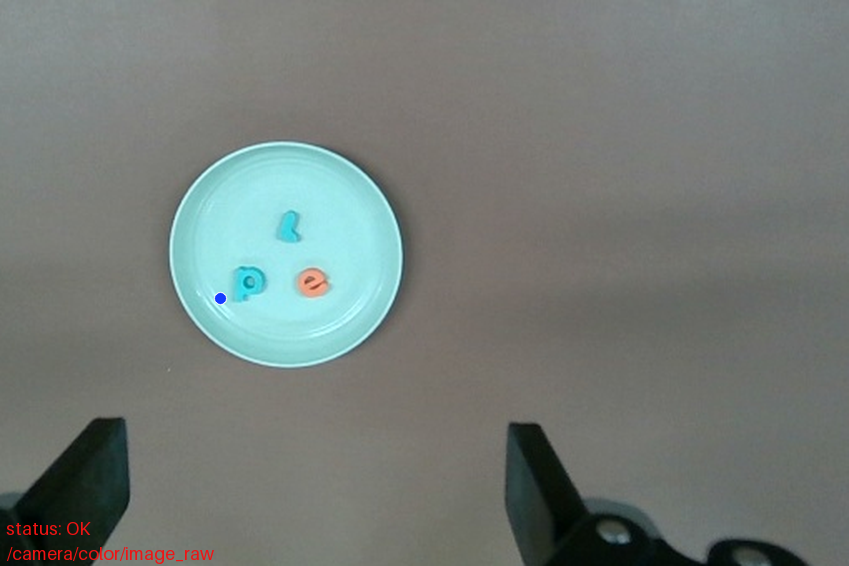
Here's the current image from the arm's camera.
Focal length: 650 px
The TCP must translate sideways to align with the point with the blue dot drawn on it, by 0.115 m to the left.
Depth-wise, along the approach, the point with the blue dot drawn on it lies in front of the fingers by 0.406 m.
